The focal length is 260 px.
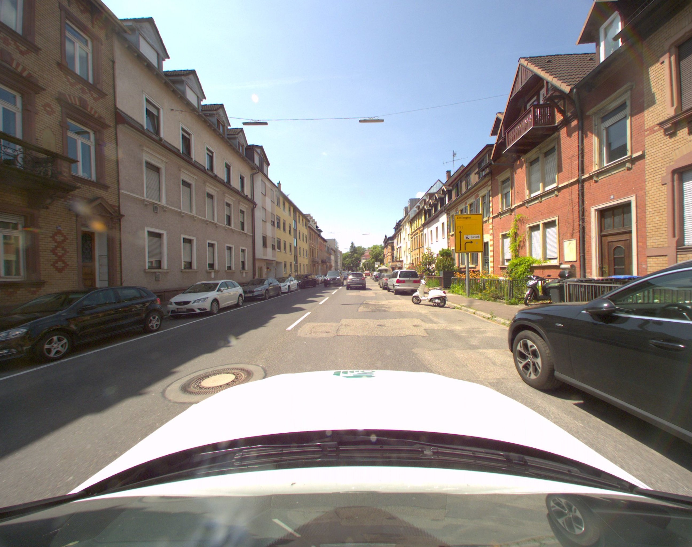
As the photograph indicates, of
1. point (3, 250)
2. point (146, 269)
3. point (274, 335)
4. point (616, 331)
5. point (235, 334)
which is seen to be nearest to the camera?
point (616, 331)

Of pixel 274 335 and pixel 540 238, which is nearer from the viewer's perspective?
pixel 274 335

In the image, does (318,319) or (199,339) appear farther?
(318,319)

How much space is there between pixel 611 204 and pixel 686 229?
87.8 inches

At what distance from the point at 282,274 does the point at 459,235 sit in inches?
977

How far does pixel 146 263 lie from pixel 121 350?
793 cm

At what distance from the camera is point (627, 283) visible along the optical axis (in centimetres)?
237

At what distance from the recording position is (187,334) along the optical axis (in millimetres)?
7276

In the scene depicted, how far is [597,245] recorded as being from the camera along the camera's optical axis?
31.4 ft

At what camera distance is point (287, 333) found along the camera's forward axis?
681cm

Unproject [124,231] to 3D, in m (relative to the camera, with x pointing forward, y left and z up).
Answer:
(11.10, 9.70, 1.70)

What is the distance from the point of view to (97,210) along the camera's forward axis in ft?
32.7

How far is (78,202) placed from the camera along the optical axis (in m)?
9.36

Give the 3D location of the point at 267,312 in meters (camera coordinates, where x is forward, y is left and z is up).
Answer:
(11.00, 3.53, -1.69)

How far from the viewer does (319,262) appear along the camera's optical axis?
56.8 m

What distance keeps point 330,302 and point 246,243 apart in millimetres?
12747

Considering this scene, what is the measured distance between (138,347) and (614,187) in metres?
15.0

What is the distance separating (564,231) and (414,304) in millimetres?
6910

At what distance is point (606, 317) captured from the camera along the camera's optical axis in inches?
98.6

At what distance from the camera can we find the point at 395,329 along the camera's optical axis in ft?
23.4

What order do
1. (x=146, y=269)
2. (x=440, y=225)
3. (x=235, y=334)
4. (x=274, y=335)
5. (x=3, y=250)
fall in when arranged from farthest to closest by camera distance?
(x=440, y=225)
(x=146, y=269)
(x=3, y=250)
(x=235, y=334)
(x=274, y=335)

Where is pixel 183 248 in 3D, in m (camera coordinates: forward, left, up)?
(15.02, 9.73, 1.33)

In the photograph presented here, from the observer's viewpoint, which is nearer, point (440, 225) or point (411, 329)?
point (411, 329)
